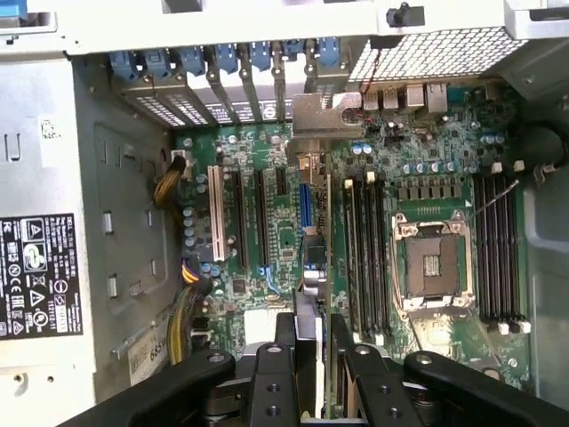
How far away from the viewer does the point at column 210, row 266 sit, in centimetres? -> 32
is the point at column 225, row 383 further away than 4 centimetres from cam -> yes
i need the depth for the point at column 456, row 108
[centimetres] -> 32
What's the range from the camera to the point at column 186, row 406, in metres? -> 0.09
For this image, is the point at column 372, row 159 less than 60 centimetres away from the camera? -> yes
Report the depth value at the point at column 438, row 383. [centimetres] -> 9
